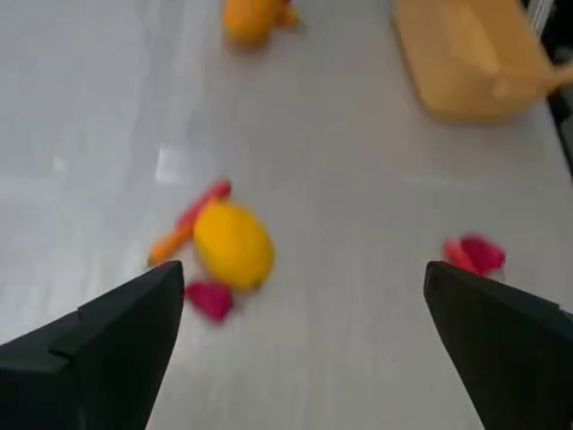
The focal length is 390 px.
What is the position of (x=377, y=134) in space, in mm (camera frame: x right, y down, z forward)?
(90, -80, 391)

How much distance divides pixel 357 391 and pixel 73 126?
0.309 metres

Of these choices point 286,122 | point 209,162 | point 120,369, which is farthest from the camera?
point 286,122

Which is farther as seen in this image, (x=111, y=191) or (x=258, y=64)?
(x=258, y=64)

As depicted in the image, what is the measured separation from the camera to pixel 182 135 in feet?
1.110

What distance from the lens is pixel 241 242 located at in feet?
0.867

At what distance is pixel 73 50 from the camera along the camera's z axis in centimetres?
34.8

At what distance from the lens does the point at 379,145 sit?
38.7 cm

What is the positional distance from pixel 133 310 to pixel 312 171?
11.39 inches

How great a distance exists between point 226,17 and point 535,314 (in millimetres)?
384

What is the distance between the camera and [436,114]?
16.52 inches

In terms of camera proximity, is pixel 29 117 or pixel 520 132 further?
pixel 520 132

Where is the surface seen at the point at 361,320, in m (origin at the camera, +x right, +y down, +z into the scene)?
(0.059, 0.083, 0.308)

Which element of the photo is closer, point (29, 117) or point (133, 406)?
point (133, 406)

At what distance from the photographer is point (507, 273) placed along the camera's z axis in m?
0.359

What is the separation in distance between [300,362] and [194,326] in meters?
0.082

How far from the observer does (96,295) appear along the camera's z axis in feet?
0.878

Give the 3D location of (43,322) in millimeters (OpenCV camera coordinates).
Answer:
(-164, 73, 252)

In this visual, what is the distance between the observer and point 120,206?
0.298 m

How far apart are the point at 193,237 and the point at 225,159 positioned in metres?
0.089

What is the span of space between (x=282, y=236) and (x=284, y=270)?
29mm

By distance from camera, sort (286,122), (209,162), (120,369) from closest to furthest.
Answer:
(120,369), (209,162), (286,122)

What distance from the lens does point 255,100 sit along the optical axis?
37.3 cm
